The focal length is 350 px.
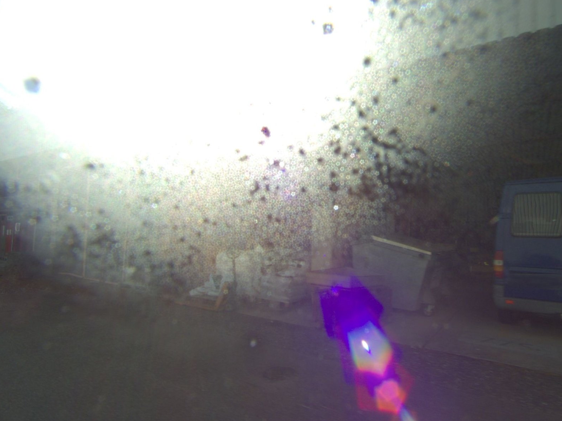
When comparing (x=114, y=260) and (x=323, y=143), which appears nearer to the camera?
(x=114, y=260)

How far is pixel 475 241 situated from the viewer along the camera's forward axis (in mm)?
13252

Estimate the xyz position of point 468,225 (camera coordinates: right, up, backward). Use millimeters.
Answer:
(9469, -737, -17000)

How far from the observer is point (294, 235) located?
10.6 meters

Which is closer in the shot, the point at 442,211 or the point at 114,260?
the point at 114,260

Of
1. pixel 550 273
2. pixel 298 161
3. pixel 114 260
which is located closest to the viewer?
pixel 550 273

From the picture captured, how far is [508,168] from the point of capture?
14.4 metres

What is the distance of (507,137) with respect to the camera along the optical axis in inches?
444

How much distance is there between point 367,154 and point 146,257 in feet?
30.2

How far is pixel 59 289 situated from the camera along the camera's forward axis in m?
8.64

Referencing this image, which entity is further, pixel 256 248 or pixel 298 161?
pixel 298 161

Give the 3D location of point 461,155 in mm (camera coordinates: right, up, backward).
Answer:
(7197, 2098, -13443)

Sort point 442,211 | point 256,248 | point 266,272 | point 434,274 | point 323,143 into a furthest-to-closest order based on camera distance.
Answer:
point 442,211 > point 323,143 > point 256,248 > point 266,272 > point 434,274

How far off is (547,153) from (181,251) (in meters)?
13.0

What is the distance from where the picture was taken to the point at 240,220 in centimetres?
879

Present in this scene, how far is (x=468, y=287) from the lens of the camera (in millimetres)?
9954

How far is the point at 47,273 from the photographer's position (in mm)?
10771

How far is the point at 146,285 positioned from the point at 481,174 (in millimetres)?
14640

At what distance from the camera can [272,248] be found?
9.78 m

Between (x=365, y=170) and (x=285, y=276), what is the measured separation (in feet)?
35.6

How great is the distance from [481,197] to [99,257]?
54.4 ft

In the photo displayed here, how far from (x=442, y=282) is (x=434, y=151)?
7.21 m

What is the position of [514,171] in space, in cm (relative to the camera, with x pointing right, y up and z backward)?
(1017, 166, -1452)
